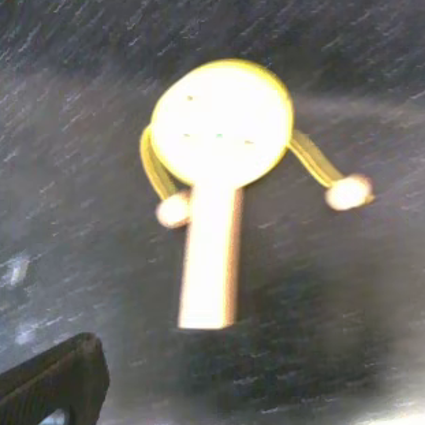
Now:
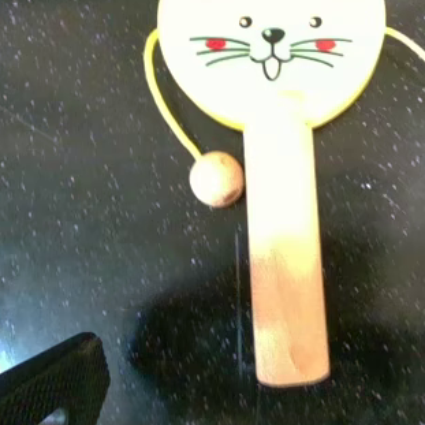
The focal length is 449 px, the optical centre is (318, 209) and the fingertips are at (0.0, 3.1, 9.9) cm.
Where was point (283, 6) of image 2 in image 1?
[229, 120]
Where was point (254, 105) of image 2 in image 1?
[203, 172]
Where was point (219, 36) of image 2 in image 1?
[188, 132]
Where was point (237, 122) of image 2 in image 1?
[190, 181]
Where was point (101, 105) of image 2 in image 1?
[110, 162]
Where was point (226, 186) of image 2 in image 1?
[178, 217]
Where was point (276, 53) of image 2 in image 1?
[221, 144]
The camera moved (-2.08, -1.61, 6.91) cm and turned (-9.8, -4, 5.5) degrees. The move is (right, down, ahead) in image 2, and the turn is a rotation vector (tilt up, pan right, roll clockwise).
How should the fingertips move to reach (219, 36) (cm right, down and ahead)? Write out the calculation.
Match in image 1: (188, 132)
Lens distortion: small, but the parallax is too slight for a reliable depth
Depth by eye ≈ 8.6 cm
Right of the camera = (x − centre x) × depth ÷ focal length = (219 − 318) × 8.6 ÷ 449 = -1.9 cm
Down from the camera = (y − centre y) × depth ÷ focal length = (36 − 209) × 8.6 ÷ 449 = -3.3 cm
From the fingertips = (right, down, depth) − fingertips = (-1.9, -3.3, 8.6) − (0.0, 3.1, 9.9) = (-1.9, -6.4, -1.3) cm
Would the fingertips close on that exact spot? no
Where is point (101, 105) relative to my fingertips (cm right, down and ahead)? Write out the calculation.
Match in image 1: (110, 162)
Lens distortion: small
With the camera's turn undone = (110, 162) rotated by (9.8, 4, -5.5) degrees = (134, 104)
Disparity in x = 134 − 101 = 33 px
Pixels from centre = 134 − 318 = -184 px
Depth = (focal length × move right − pixels from centre × move ahead) ÷ disparity = (449 × (-2.08) − (-184) × 6.91) ÷ 33 = (-933.92 − (-1271.44)) ÷ 33 = 337.52 ÷ 33 = 10.2 cm
Right of the camera = (x − centre x) × depth ÷ focal length = (101 − 318) × 10.2 ÷ 449 = -4.9 cm
Down from the camera = (y − centre y) × depth ÷ focal length = (105 − 209) × 10.2 ÷ 449 = -2.4 cm
From the fingertips = (right, down, depth) − fingertips = (-4.9, -2.4, 10.2) − (0.0, 3.1, 9.9) = (-4.9, -5.5, 0.3) cm
Would the fingertips close on that exact spot? no
